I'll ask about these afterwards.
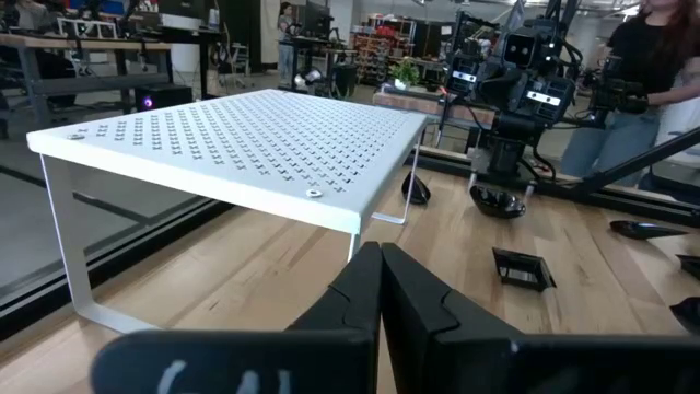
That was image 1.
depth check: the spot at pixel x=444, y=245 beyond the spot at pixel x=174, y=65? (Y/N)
N
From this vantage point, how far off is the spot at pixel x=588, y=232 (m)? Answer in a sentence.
Seen from the camera, the spot at pixel x=588, y=232 lies at a depth of 0.561 m.
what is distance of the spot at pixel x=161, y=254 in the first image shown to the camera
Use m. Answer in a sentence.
The picture puts the spot at pixel x=161, y=254 in the first image shown at a depth of 0.389 m.
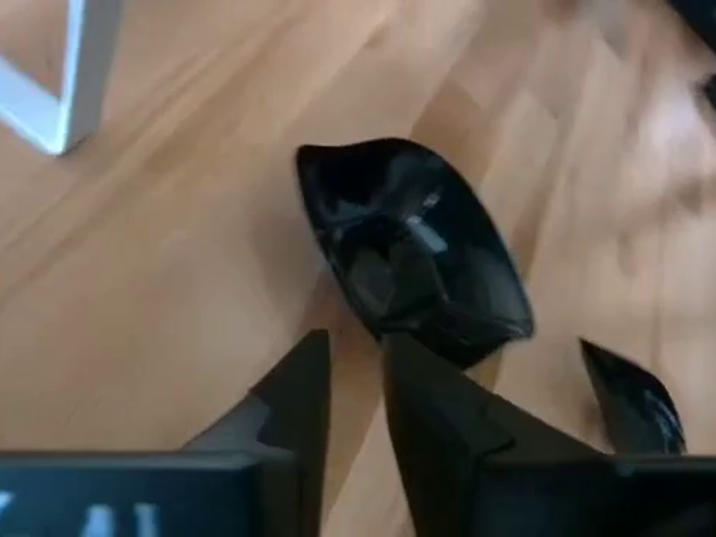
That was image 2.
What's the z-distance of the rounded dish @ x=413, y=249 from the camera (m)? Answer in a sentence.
Looking through the camera, the rounded dish @ x=413, y=249 is about 0.172 m away.
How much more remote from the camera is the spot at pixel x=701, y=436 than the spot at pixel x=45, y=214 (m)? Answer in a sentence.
Behind the spot at pixel x=45, y=214, at a greater camera distance, sits the spot at pixel x=701, y=436, by 0.144 m.
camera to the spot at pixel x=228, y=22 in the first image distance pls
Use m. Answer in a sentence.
The spot at pixel x=228, y=22 in the first image appears at a camera distance of 3.730 m.
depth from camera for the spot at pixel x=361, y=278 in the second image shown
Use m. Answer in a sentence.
The z-distance from the camera to the spot at pixel x=361, y=278 in the second image shown is 0.157 m.
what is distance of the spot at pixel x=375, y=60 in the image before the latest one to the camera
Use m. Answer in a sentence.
Relative to the camera, the spot at pixel x=375, y=60 in the image before the latest one sits at a depth of 3.939 m.
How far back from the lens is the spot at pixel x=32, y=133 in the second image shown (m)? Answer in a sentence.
The spot at pixel x=32, y=133 in the second image shown sits 0.141 m from the camera.
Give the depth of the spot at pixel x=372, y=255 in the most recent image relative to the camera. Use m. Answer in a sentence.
Measured from the camera, the spot at pixel x=372, y=255 in the most recent image is 0.164 m away.
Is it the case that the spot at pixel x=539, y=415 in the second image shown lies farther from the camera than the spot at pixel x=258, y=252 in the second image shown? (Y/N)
Y
